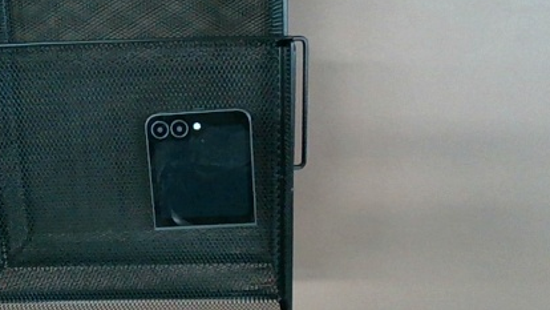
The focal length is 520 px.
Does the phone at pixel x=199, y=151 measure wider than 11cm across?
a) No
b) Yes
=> a)
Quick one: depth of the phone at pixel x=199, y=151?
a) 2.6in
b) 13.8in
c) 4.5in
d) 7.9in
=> b)
